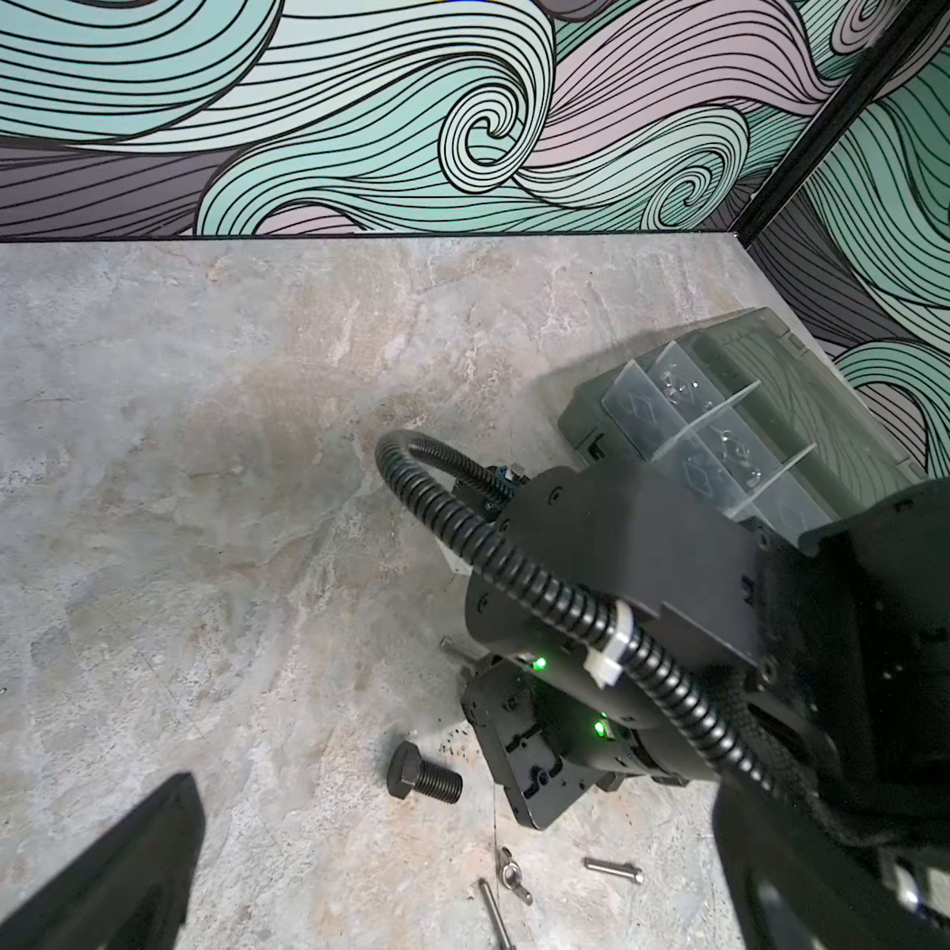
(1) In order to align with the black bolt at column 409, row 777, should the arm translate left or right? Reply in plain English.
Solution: Left, as far as I can tell.
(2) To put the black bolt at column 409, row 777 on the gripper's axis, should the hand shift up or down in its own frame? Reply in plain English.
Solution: Move the gripper down.
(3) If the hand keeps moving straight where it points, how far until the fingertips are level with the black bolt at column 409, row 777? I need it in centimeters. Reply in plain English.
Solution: Around 13.0 centimetres forward.
